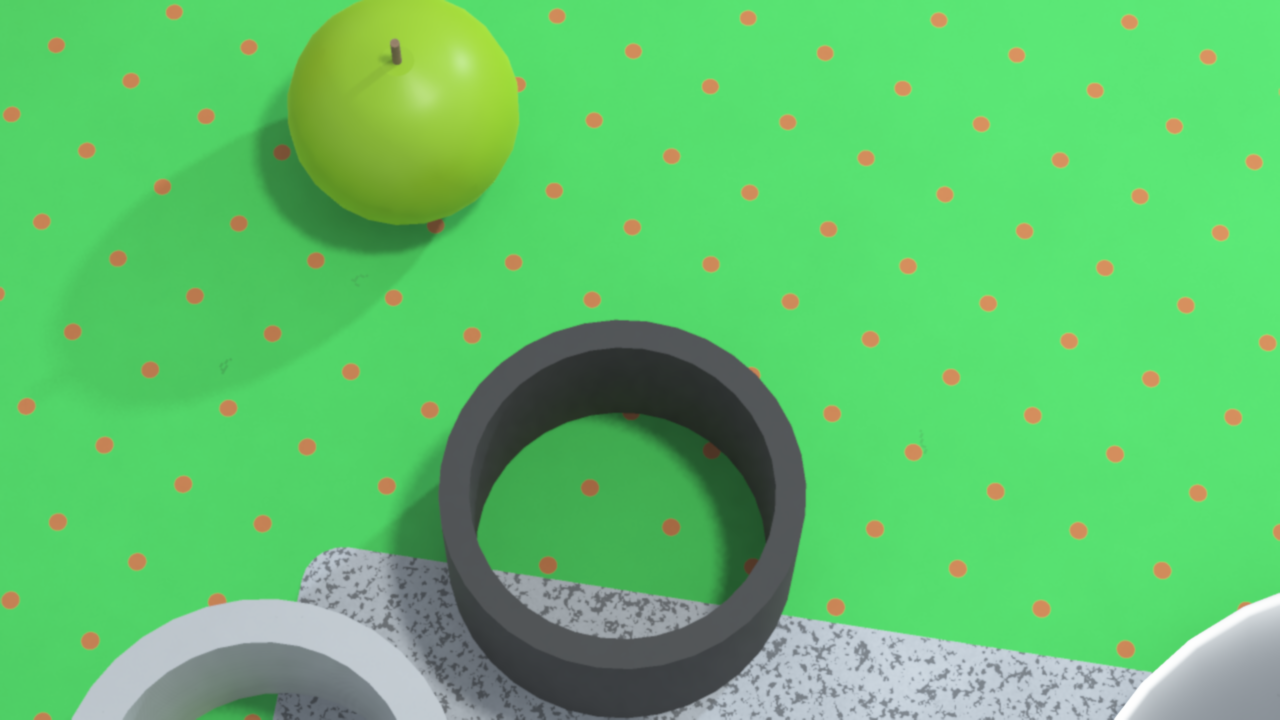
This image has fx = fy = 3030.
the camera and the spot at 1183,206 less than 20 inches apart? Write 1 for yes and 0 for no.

0

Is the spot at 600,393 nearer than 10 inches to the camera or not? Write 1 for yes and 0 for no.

0

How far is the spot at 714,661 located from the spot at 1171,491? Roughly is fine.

Approximately 5 inches

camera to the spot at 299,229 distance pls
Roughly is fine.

Approximately 32 inches

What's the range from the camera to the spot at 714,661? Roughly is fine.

Approximately 30 inches

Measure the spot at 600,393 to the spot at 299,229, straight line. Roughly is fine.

Approximately 4 inches

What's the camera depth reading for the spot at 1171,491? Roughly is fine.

Approximately 32 inches

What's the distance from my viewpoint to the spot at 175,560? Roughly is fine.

Approximately 31 inches

